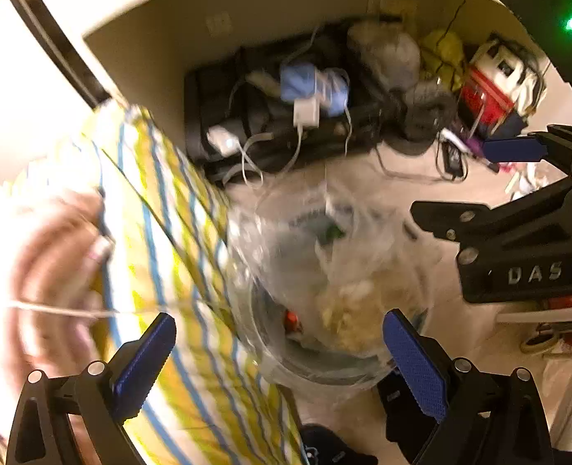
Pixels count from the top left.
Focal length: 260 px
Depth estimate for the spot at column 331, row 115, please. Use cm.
57.2cm from the camera.
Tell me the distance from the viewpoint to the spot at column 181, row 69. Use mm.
Somewhere near 725mm.
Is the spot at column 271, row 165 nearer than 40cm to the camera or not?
no
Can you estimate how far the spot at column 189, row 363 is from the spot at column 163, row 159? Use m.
0.275m
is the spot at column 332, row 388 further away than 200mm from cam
yes
